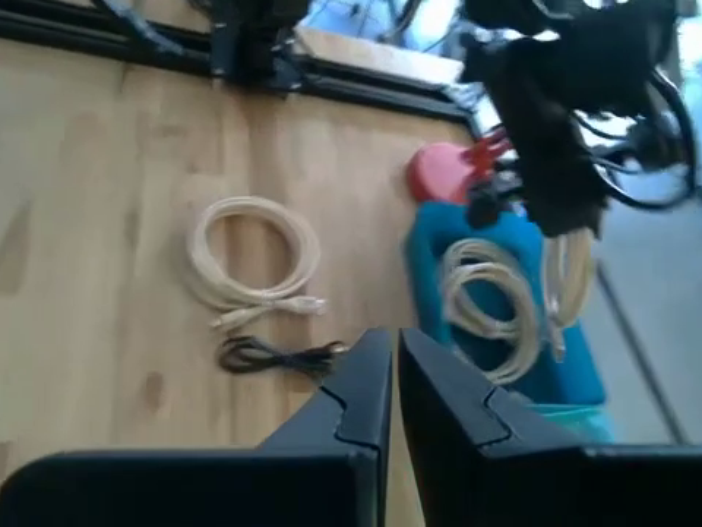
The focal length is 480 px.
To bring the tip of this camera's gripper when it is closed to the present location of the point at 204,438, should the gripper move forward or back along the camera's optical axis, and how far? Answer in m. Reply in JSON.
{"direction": "forward", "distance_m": 0.307}

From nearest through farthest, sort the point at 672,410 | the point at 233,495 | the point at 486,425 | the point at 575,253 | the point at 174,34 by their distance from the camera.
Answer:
the point at 233,495
the point at 486,425
the point at 575,253
the point at 174,34
the point at 672,410

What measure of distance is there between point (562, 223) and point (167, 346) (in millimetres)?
367

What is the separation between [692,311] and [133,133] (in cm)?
250.9

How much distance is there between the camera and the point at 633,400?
5.859 feet

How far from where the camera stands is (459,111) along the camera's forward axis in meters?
0.814

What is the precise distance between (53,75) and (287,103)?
0.296 meters

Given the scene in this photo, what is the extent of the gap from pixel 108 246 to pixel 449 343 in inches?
14.25

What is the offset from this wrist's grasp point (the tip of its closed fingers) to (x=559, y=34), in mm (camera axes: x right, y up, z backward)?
(138, 184, -229)

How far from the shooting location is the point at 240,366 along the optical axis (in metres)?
0.459

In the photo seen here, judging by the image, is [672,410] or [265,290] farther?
[672,410]

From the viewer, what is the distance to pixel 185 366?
0.443 metres

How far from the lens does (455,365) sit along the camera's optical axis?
8.3 cm

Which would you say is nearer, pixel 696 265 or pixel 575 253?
pixel 575 253

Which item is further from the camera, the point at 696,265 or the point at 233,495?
the point at 696,265

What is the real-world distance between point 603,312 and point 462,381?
220.0cm

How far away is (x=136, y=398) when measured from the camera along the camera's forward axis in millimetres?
415

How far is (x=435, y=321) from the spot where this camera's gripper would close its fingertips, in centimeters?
41.3

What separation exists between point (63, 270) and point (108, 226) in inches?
2.57

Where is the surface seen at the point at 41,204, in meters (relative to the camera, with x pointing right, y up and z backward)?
(-0.316, 0.060, -0.482)

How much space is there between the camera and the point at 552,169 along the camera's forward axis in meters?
0.377

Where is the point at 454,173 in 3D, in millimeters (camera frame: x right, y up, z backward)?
(151, 131, -693)

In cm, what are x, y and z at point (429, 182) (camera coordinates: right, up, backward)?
(11.0, 11.4, -66.5)

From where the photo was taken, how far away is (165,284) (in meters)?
0.481

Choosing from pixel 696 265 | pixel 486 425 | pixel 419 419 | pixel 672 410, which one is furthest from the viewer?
pixel 696 265

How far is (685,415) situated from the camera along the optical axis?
6.001 ft

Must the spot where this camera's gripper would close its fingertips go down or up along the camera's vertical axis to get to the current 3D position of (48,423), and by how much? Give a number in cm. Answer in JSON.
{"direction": "down", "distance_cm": 11.1}
